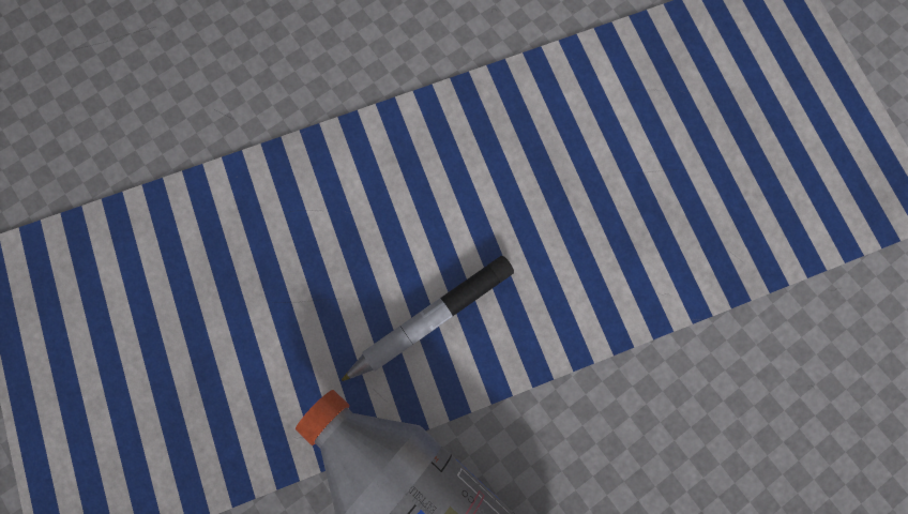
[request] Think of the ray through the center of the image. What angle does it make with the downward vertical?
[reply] approximately 12°
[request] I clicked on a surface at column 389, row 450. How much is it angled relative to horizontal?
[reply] approximately 43°
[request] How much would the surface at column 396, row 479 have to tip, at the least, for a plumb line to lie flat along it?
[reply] approximately 74°
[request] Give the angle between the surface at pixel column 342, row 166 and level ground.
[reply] approximately 0°
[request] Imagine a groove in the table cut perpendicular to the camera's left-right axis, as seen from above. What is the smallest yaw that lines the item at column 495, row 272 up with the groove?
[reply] approximately 54°
